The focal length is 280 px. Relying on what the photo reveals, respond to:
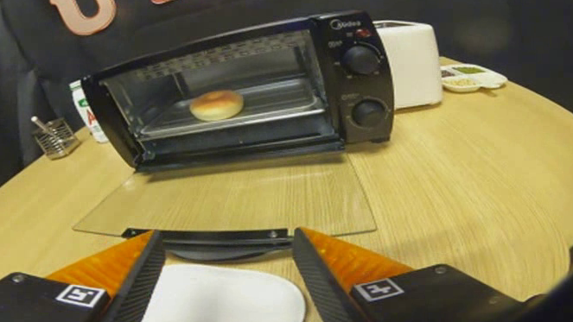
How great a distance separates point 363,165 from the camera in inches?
11.64

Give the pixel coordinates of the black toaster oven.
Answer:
(239,87)

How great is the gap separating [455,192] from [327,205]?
0.127 m

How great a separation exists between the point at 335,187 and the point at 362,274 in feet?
0.576

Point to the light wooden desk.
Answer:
(486,186)

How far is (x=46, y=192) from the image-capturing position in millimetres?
381

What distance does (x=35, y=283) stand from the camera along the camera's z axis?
56mm

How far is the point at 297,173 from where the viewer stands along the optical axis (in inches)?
12.09

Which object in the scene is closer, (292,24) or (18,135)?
(292,24)

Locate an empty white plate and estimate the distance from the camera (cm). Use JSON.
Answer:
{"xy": [218, 320], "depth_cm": 15.9}

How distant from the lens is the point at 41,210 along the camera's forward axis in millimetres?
321

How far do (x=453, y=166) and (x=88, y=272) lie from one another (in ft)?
1.014

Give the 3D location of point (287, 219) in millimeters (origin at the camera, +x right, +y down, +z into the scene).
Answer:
(2, 61, 248)

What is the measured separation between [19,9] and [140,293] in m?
1.248

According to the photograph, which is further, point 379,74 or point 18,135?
point 18,135

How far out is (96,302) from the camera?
0.198ft

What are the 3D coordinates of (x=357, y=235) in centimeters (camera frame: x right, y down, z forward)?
(6.0, 6.9, 21.5)

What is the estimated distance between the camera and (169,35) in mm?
684

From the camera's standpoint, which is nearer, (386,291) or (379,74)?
(386,291)

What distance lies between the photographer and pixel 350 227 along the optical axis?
22.3 centimetres
